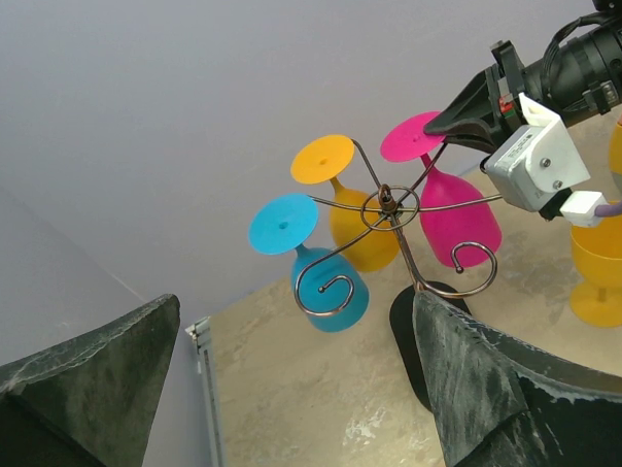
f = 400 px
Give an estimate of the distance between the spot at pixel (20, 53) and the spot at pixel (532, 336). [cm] 77.0 cm
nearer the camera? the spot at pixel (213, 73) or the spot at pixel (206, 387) the spot at pixel (213, 73)
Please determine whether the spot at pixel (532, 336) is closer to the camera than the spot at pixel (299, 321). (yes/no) yes
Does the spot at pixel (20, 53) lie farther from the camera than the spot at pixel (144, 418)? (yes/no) yes
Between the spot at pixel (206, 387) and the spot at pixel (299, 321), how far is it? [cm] 21.6 cm
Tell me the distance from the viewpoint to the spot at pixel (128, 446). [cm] 10.7 cm
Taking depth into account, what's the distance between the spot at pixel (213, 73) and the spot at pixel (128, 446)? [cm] 55.8 cm
